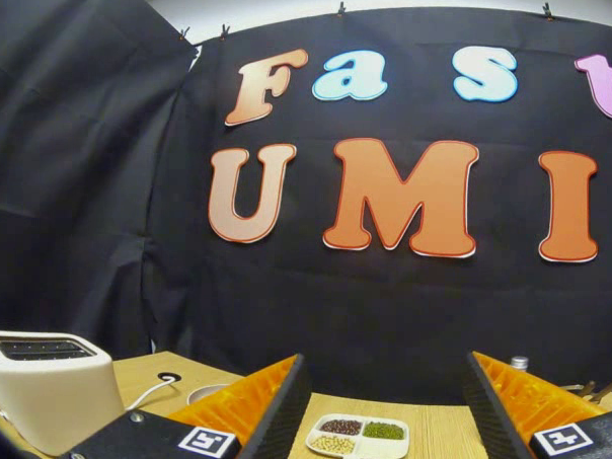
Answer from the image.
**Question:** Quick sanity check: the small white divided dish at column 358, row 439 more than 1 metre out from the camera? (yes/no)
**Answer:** no

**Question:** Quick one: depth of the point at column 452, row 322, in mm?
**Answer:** 673 millimetres, roughly.

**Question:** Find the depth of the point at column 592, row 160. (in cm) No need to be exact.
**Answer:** Estimated at 60 centimetres.

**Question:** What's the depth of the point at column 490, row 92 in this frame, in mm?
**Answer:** Close to 755 millimetres.

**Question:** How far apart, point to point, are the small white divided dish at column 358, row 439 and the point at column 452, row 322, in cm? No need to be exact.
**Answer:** Around 40 centimetres.

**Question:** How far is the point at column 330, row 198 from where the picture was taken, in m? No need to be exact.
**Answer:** Roughly 0.87 metres.

